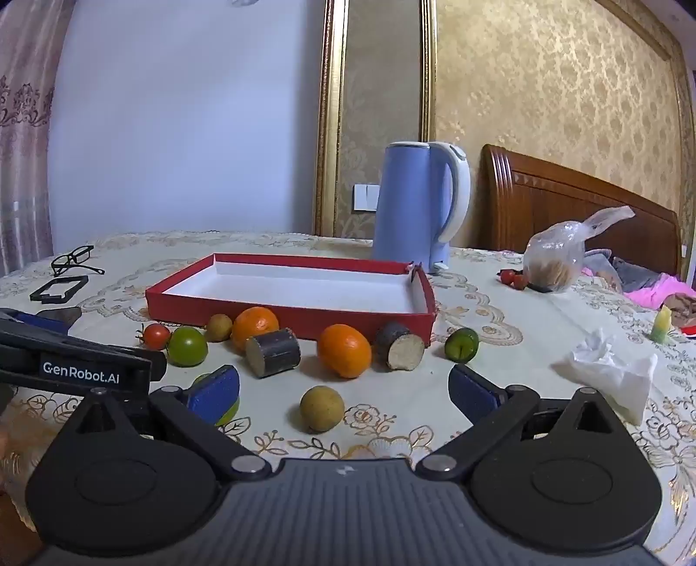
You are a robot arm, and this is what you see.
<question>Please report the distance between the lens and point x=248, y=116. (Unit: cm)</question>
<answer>Looks like 101.9cm.</answer>
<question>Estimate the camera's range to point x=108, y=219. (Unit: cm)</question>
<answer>About 104.5cm from the camera.</answer>
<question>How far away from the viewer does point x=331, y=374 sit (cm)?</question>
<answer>About 25.8cm from the camera.</answer>
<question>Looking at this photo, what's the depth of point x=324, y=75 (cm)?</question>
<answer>About 91.6cm from the camera.</answer>
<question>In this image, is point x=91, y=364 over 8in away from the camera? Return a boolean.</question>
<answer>False</answer>
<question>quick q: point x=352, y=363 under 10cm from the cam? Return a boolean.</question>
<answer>False</answer>
